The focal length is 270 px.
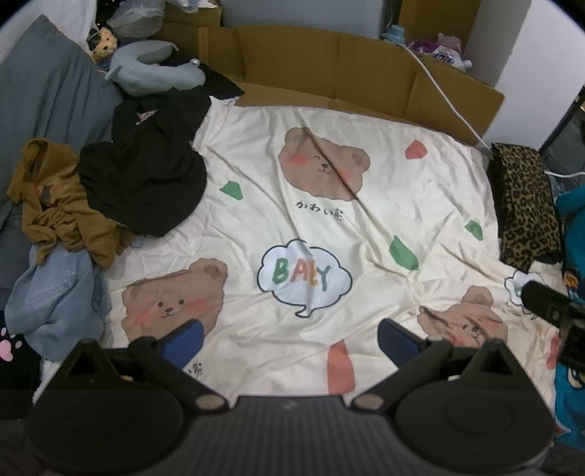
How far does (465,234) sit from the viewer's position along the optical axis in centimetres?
48.0

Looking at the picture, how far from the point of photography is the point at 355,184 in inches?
20.66

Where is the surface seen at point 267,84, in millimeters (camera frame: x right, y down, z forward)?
(-70, -530, 702)

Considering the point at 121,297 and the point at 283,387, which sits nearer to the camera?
the point at 283,387

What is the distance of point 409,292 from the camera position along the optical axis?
1.425 ft

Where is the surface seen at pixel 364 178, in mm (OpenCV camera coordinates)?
(157, -163, 535)

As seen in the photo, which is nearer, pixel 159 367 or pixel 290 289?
pixel 159 367

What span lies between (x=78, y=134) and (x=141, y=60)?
29.1 centimetres

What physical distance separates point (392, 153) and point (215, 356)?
565 mm

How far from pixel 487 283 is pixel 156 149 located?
0.746m

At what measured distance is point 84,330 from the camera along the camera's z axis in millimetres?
352

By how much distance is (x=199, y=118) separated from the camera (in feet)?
1.854

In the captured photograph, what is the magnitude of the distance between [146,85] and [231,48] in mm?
288

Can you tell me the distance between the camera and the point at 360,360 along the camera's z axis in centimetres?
39.9

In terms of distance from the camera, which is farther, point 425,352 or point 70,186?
point 70,186

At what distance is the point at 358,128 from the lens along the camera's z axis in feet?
1.953

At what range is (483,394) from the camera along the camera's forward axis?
0.168 ft

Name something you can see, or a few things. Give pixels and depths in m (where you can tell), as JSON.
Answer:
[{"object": "brown garment", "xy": [55, 216]}, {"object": "grey neck pillow", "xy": [153, 66]}, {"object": "small plush bear", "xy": [104, 43]}, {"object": "black garment", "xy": [146, 183], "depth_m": 0.472}]
